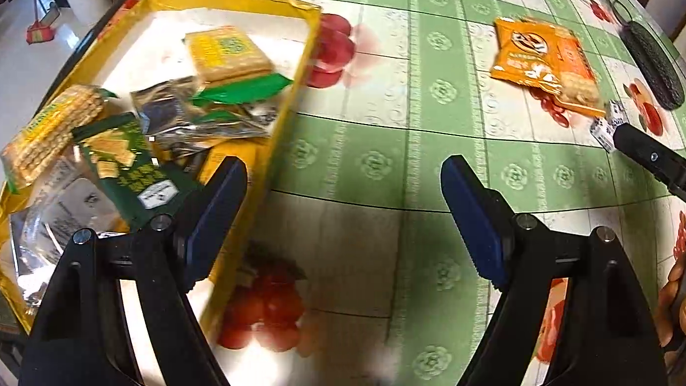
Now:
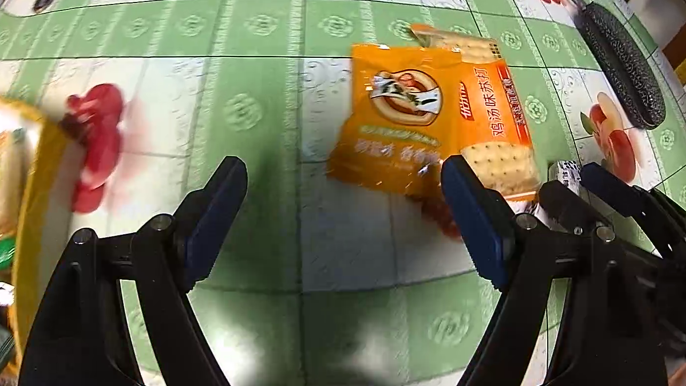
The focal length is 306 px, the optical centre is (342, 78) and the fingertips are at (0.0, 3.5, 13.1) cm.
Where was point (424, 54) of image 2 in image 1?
[535, 27]
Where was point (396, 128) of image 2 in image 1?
[528, 55]
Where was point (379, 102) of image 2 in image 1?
[517, 43]
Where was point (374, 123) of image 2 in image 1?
[516, 52]
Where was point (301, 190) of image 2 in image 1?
[479, 83]
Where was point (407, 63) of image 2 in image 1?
[526, 29]
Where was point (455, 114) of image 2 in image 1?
[554, 56]
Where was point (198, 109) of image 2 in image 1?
[410, 36]
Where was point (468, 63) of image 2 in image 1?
[558, 36]
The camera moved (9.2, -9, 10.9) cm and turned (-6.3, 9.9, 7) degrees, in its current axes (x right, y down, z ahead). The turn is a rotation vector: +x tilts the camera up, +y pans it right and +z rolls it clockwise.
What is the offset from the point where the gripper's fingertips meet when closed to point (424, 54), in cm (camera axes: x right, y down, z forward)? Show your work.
Same point in image 1: (535, 27)
Lens distortion: too large to triangulate
Depth by eye ≈ 17.9 cm
Right of the camera = (x - centre x) · depth / focal length = (424 - 342) · 17.9 / 306 = 4.8 cm
Down from the camera = (y - centre y) · depth / focal length = (54 - 78) · 17.9 / 306 = -1.4 cm
From the fingertips = (right, down, depth) - fingertips = (4.8, -1.4, 17.9) - (0.0, 3.5, 13.1) = (4.8, -4.9, 4.8) cm
Between the fingers? no
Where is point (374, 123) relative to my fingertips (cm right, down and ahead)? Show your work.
Same point in image 1: (516, 52)
Lens distortion: large, but it mostly cancels out here
With the camera's turn undone = (516, 52) rotated by (6.3, -9.9, -7) degrees = (448, 4)
Parallax in y = 4 - 123 = -119 px
Pixels from centre = 4 - 78 = -74 px
Depth = (focal length · move down - pixels from centre · move ahead) / parallax = (306 · (-9) - (-74) · 10.9) / (-119) = (-2754 - (-806.6)) / (-119) = -1947.4 / (-119) = 16.4 cm
Right of the camera = (x - centre x) · depth / focal length = (374 - 342) · 16.4 / 306 = 1.7 cm
Down from the camera = (y - centre y) · depth / focal length = (123 - 78) · 16.4 / 306 = 2.4 cm
From the fingertips = (right, down, depth) - fingertips = (1.7, 2.4, 16.4) - (0.0, 3.5, 13.1) = (1.7, -1.1, 3.3) cm
Between the fingers? no
